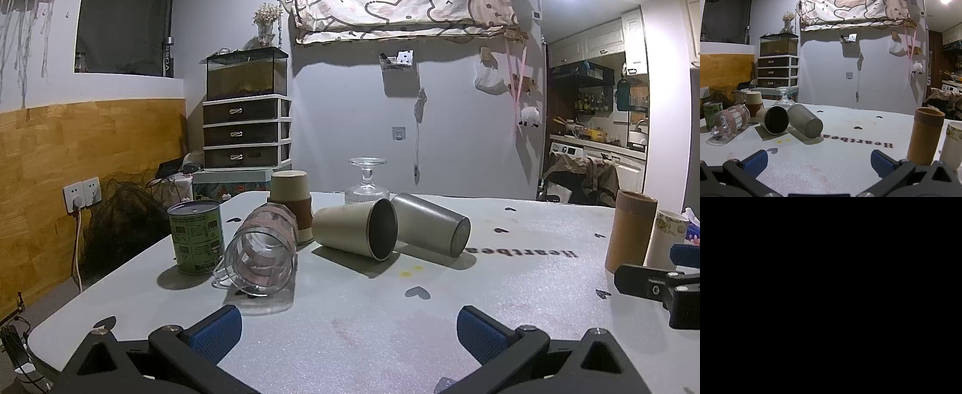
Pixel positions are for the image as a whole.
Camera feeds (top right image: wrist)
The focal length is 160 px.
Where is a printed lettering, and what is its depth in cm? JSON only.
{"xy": [859, 141], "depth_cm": 41.8}
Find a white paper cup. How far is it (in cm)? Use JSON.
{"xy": [955, 144], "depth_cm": 23.0}
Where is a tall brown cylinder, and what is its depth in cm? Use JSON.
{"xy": [925, 135], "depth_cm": 26.8}
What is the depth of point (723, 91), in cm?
112.6
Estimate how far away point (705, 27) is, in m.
0.932
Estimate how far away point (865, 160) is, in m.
0.324
